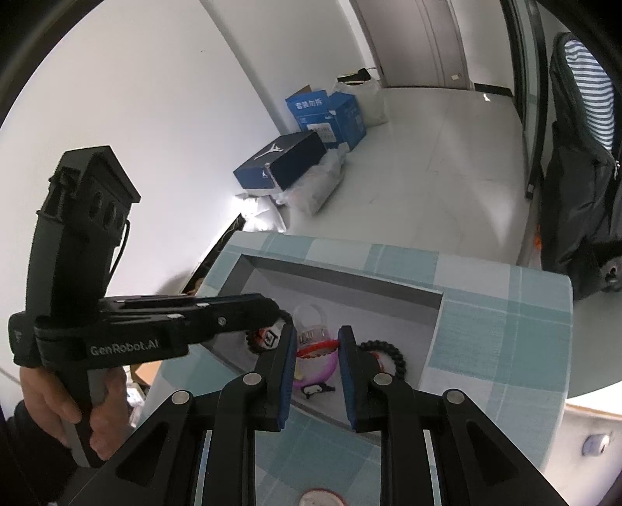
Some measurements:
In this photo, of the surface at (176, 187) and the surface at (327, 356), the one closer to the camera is the surface at (327, 356).
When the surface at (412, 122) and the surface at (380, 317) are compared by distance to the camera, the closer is the surface at (380, 317).
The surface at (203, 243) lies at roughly 979 mm from the camera.
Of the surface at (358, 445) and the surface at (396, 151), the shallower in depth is the surface at (358, 445).
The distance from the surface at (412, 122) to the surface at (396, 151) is 374 mm.
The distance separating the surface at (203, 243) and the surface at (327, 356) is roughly 958 mm.
